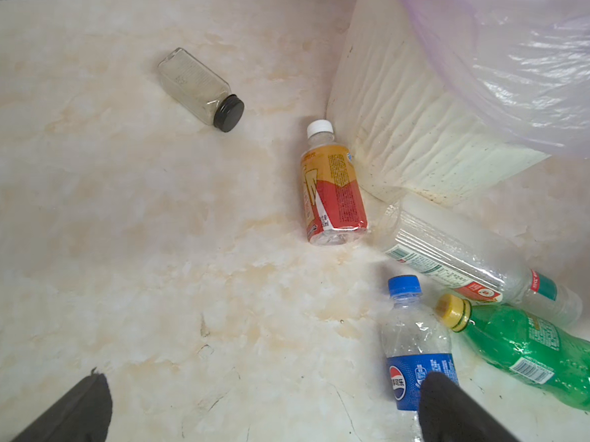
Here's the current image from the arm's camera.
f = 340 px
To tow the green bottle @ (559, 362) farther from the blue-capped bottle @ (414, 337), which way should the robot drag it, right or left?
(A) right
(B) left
(A)
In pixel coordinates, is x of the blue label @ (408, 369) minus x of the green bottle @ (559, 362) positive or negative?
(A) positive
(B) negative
(B)
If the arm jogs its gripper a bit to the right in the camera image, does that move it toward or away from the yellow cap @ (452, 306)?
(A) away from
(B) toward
(B)
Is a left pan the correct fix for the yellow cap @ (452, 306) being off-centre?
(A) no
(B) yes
(A)
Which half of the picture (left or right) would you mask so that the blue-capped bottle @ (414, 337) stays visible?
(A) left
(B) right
(A)
